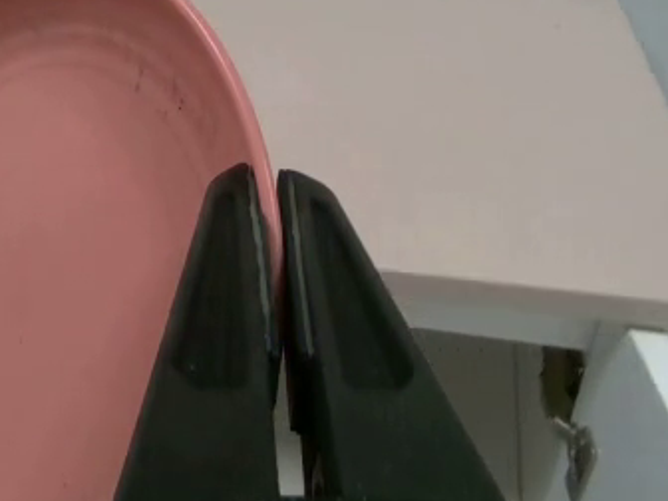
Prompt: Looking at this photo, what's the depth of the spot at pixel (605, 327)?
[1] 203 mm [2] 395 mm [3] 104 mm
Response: 2

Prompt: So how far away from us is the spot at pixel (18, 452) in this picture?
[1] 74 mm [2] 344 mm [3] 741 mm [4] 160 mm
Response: 4

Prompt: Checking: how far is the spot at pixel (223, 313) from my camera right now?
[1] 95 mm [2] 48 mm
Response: 1

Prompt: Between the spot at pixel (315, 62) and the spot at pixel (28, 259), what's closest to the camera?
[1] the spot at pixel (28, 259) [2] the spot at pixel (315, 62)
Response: 1

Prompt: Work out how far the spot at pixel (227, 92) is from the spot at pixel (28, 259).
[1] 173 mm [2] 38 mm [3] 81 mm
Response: 3

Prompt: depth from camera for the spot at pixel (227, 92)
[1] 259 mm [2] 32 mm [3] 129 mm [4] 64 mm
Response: 3

